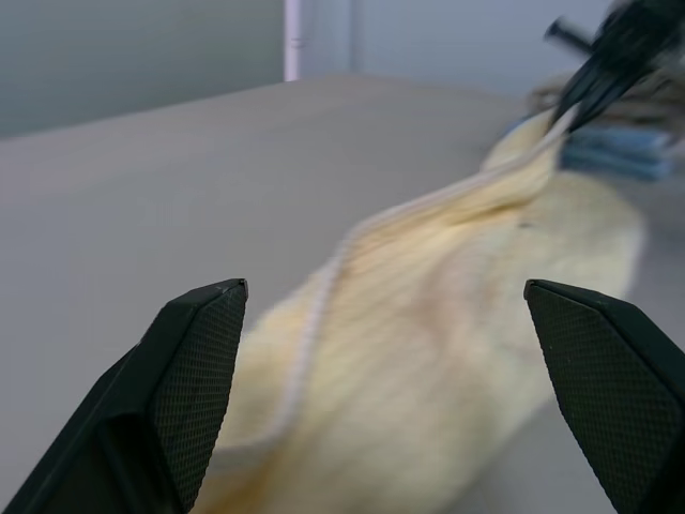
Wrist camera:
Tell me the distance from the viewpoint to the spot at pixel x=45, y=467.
~5.2 centimetres
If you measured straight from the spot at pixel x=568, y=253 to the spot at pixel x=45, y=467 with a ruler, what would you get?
~27.8 centimetres
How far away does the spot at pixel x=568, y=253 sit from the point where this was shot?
~26.3 centimetres
